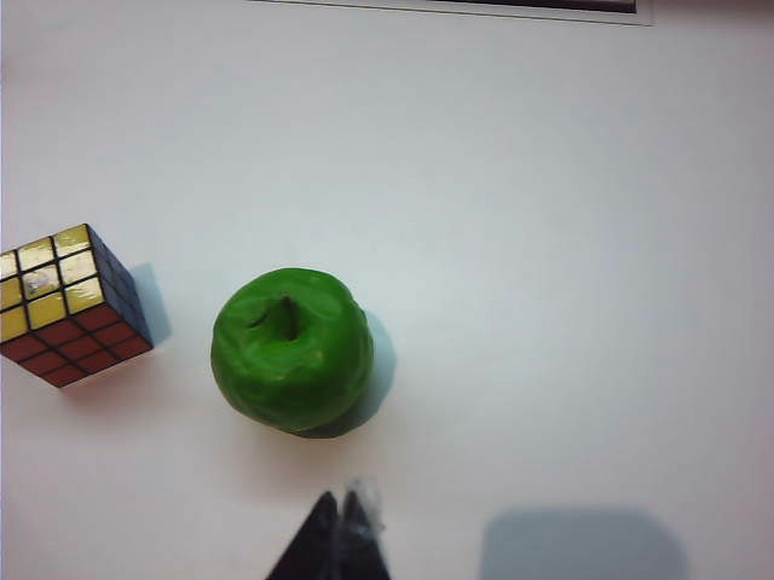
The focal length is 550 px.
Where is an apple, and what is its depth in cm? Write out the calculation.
Position in the image: (292, 355)
Opposite edges: (224, 396), (359, 306)
Apparent span = √((359 − 224)² + (396 − 306)²) = 162 px
Real span ≈ 7.5 cm
Distance from the camera = focal length × real span / apparent span = 550 × 7.5 / 162 = 25.5 cm
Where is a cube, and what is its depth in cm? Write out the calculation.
Position in the image: (74, 320)
Opposite edges: (38, 241), (89, 375)
Apparent span = √((89 − 38)² + (375 − 241)²) = 143 px
Real span ≈ 7.9 cm
Distance from the camera = focal length × real span / apparent span = 550 × 7.9 / 143 = 30.4 cm
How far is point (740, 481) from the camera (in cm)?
28.2
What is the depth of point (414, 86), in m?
0.434
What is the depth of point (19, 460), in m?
0.296
